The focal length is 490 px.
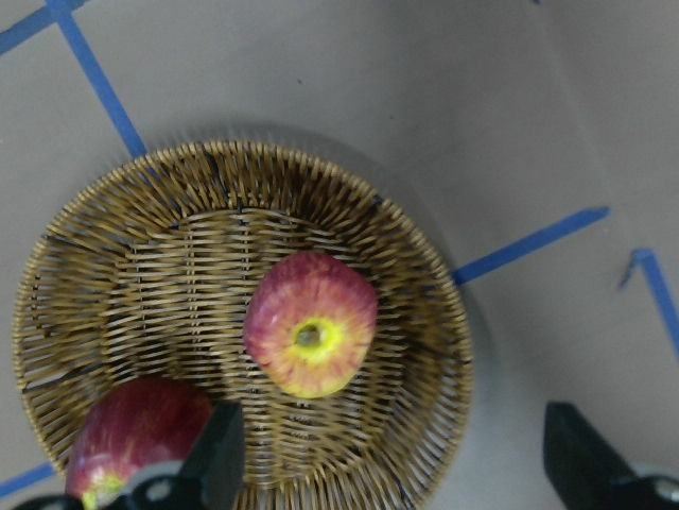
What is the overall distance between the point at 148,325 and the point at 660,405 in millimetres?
313

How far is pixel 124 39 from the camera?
0.855 ft

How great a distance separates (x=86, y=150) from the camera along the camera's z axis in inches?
10.70

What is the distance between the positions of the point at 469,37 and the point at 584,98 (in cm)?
7.1

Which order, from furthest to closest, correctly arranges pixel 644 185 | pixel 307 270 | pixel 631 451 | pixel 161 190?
pixel 631 451, pixel 644 185, pixel 161 190, pixel 307 270

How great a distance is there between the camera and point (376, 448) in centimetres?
29.5

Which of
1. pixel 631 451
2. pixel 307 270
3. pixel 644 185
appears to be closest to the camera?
pixel 307 270

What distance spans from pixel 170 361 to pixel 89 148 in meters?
0.129

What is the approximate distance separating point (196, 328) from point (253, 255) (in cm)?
5.4

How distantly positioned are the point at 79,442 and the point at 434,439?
0.182 metres

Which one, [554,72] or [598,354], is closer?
[554,72]

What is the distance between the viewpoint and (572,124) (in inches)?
10.59

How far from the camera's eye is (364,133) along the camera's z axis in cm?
27.0

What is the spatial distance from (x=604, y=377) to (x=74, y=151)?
33.5cm

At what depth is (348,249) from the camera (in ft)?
0.896

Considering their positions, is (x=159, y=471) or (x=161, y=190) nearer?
(x=159, y=471)

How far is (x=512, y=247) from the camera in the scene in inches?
11.10

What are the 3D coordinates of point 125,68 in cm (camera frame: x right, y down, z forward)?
(-11.8, -10.0, 26.4)

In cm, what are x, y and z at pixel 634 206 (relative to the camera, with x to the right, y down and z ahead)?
(16.4, -2.7, 27.7)

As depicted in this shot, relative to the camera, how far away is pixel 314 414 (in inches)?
11.64

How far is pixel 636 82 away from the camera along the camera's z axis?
0.265 m

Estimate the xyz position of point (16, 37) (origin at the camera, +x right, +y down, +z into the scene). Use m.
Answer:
(-0.175, -0.116, 0.261)

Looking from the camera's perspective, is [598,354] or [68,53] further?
[598,354]
